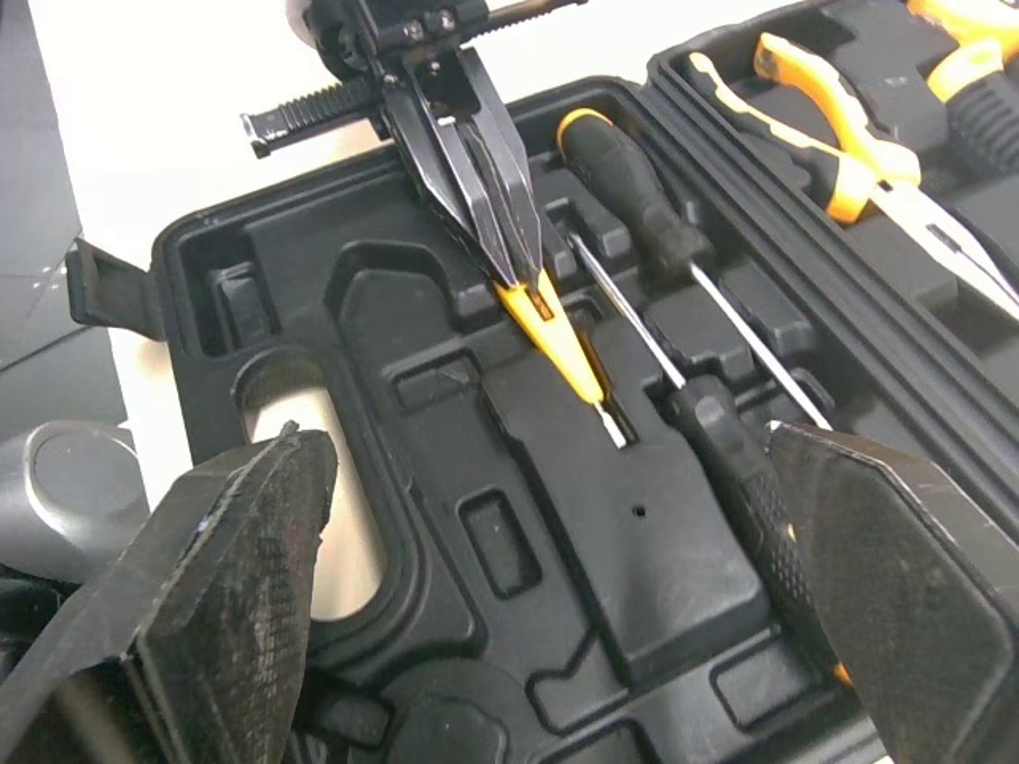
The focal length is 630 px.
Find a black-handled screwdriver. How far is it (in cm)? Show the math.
Pixel: (702, 413)
Edge pixels: (698, 456), (747, 428)
Apparent size = sqrt((747 - 698)^2 + (456 - 428)^2) = 56 px
Actual size ≈ 1.5 cm
Distance = focal length * actual size / apparent size = 630 * 1.5 / 56 = 16.9 cm
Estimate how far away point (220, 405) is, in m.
0.18
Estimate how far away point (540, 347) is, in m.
0.19
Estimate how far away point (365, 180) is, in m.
0.23
